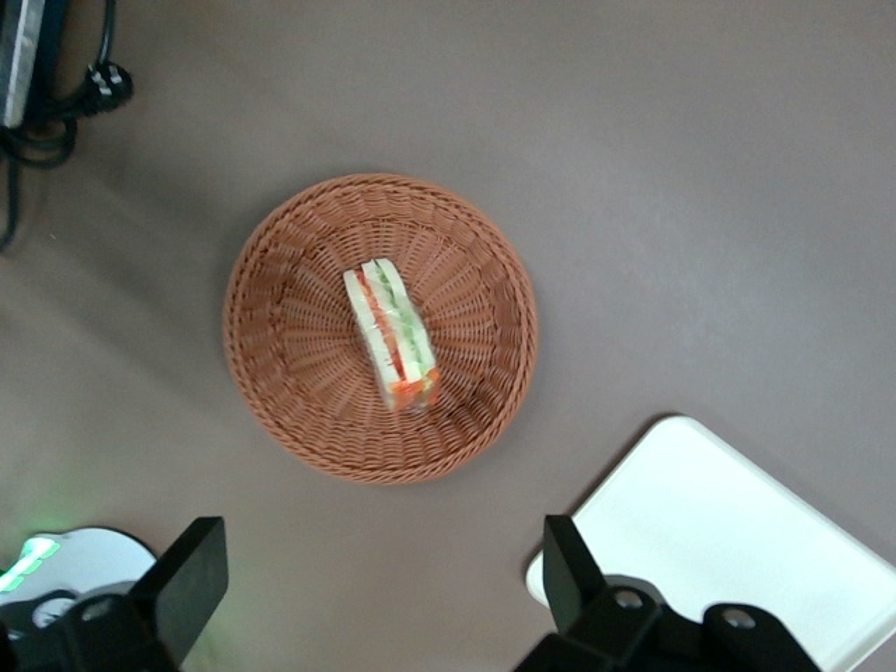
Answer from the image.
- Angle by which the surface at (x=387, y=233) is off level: 2 degrees
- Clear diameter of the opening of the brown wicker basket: 11 in
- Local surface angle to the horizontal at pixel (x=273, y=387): 58 degrees
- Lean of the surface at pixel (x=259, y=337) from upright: 32 degrees
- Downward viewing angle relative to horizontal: 78 degrees
